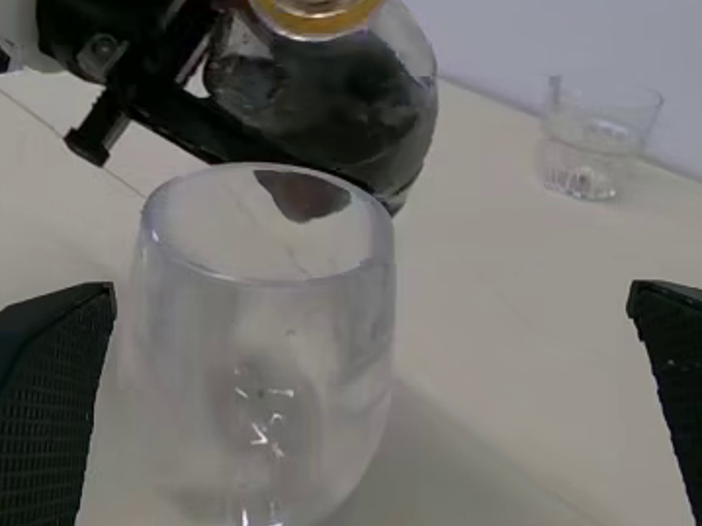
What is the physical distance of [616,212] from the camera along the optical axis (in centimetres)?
60.7

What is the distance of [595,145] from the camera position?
578 mm

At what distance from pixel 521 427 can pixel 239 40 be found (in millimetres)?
262

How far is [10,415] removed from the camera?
6.8 centimetres

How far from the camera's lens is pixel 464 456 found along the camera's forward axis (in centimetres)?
36.4

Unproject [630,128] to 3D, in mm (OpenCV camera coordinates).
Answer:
(207, -100, 582)

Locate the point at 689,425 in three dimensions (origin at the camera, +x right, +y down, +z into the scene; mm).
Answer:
(39, 19, 93)

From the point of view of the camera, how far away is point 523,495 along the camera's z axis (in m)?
0.349

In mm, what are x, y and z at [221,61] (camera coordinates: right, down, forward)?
(-34, -53, 198)

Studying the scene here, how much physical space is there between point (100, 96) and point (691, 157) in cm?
53.5

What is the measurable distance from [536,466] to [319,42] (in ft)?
0.822

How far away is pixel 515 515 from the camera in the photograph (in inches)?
13.30

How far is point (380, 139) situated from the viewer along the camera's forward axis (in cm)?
20.6

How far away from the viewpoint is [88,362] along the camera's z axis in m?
0.091

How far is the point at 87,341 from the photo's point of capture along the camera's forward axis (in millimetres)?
91
